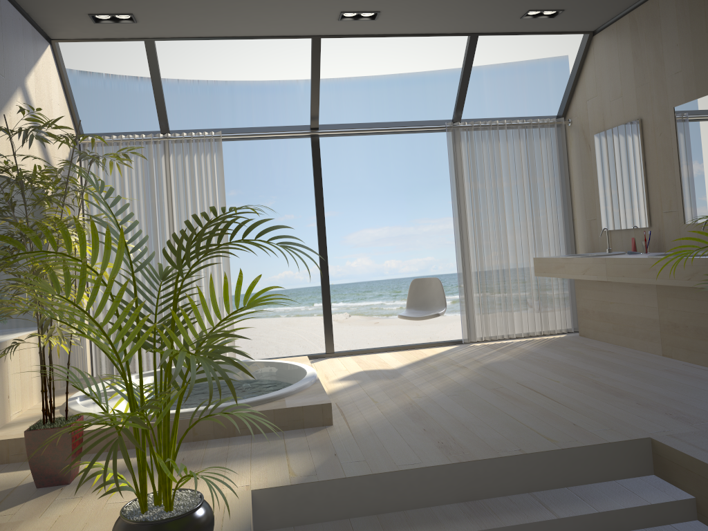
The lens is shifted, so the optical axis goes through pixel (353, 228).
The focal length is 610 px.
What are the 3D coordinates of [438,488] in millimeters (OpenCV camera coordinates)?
(370, 1133, 2670)

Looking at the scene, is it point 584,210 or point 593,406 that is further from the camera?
point 584,210

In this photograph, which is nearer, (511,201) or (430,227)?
(511,201)

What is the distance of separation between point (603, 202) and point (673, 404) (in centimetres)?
247

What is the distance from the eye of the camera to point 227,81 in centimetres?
1570

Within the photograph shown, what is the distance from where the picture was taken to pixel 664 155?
4.64m

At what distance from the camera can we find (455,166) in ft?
18.9

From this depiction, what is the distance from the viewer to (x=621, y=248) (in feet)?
17.3

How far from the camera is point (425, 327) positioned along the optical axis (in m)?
15.9

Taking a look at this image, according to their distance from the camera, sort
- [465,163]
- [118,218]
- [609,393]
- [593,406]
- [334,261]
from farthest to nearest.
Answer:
[334,261]
[465,163]
[118,218]
[609,393]
[593,406]

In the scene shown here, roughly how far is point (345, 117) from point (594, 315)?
11.5 meters

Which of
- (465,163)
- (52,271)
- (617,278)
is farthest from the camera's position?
(465,163)

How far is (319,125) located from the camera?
573 cm

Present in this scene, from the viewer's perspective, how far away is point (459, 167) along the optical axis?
5792 millimetres

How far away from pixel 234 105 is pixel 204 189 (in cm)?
1082

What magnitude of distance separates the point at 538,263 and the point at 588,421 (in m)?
2.66

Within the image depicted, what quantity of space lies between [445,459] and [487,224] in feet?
10.9

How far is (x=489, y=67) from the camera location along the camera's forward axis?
1595 cm

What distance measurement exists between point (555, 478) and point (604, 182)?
3338 mm

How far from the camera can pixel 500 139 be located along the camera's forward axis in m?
5.88

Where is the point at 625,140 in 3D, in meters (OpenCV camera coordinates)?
(2.25, -0.74, 5.08)

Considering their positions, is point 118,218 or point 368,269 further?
point 368,269

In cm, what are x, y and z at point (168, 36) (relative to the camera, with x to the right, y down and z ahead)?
(-147, -152, 483)
